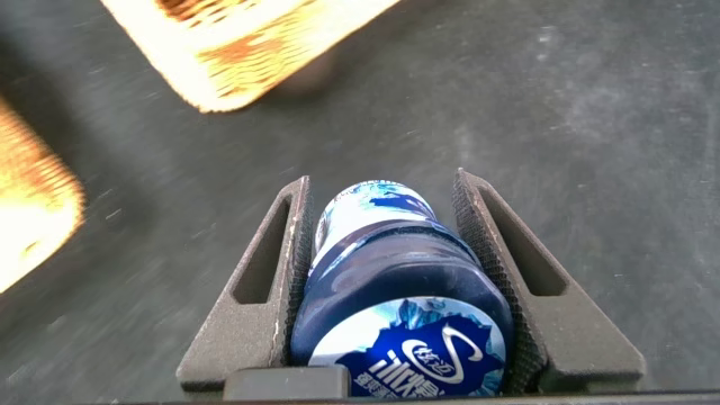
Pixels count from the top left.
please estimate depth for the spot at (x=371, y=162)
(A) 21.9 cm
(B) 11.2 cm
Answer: (A)
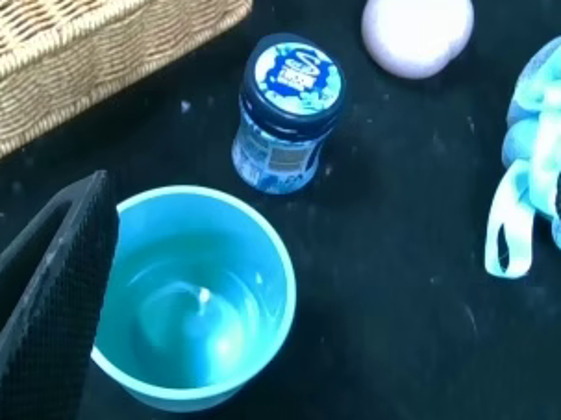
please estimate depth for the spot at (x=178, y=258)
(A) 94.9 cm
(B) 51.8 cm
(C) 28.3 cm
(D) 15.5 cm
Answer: (C)
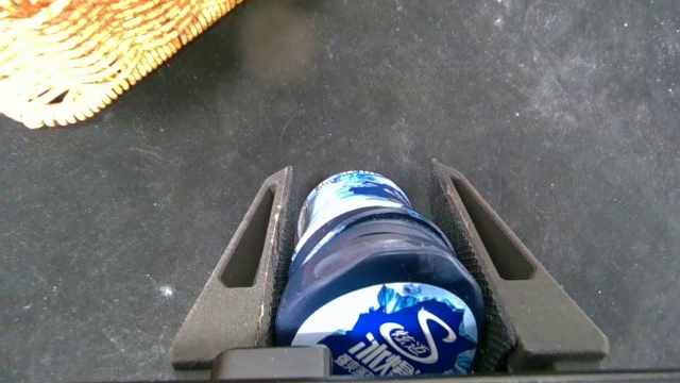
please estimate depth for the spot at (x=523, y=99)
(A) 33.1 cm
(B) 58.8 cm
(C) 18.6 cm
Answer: (C)
